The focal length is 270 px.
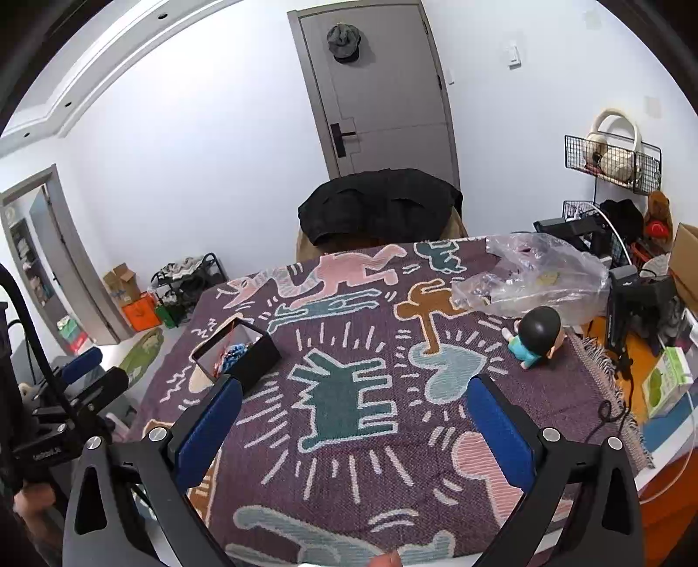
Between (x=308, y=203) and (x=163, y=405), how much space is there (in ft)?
2.29

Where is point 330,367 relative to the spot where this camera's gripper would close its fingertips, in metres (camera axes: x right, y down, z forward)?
(-0.036, 0.066, 0.268)

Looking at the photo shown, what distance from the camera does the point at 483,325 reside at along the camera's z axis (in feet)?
1.29

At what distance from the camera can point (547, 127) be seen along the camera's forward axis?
0.62m

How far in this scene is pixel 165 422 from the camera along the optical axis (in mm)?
347

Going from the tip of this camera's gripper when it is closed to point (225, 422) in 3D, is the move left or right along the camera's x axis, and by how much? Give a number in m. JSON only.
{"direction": "left", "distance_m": 0.052}

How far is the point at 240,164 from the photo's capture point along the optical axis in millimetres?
1543

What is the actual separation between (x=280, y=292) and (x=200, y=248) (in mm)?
1682

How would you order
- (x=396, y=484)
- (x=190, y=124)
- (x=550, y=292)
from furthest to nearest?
(x=190, y=124), (x=550, y=292), (x=396, y=484)

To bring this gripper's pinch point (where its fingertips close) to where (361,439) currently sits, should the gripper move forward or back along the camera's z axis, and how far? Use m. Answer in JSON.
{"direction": "forward", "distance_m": 0.158}

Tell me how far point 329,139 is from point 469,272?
1.43 metres

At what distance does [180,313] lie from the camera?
2021 mm

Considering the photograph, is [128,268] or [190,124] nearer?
[190,124]

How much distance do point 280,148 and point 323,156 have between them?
0.29 metres

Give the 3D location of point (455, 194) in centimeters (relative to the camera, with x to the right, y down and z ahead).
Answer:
(32.3, -33.3, 76.0)

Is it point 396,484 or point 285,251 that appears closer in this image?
point 396,484

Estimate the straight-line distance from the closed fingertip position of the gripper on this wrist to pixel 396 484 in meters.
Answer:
0.20

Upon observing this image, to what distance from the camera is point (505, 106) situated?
2.640 ft

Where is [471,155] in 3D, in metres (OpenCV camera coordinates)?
(0.709, -0.868, 1.329)

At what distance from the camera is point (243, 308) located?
59.7cm

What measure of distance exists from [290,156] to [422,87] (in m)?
0.99

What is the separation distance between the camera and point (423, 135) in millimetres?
1486

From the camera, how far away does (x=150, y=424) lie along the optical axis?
339mm

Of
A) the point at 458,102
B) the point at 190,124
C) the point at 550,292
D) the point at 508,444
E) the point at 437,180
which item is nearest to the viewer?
the point at 508,444

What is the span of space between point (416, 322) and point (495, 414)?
1.182ft

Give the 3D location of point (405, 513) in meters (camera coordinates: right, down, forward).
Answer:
(0.053, 0.216, 0.206)
